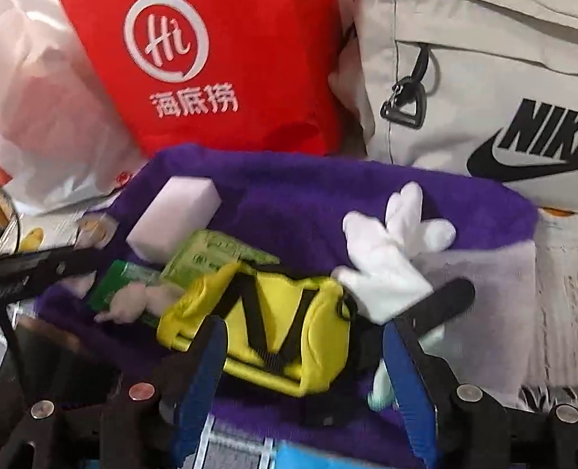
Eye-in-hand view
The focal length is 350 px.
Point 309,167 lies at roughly 29.1 cm from the camera.
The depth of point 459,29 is 19.1 cm.
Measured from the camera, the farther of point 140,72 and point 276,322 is point 140,72.
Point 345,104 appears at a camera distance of 29.6 cm.
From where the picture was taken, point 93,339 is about 21.6 cm away.
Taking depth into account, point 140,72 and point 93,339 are 23.1 cm apart.
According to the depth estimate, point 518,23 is 17.3 cm from the camera.
